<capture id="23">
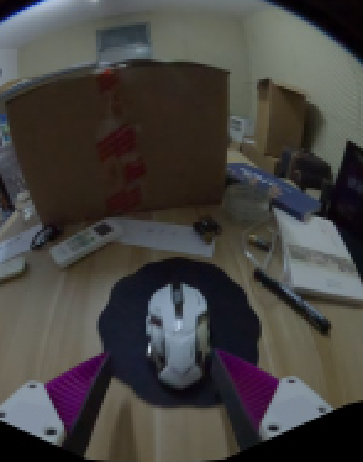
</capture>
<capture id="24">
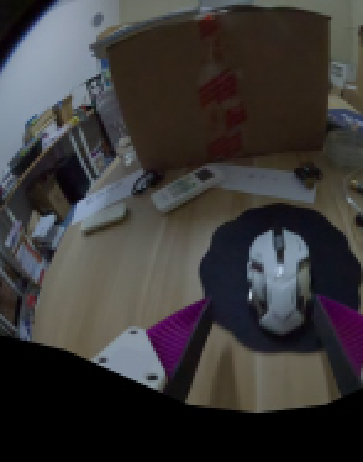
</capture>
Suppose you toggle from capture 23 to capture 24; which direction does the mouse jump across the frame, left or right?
Right.

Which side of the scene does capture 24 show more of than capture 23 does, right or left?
Left.

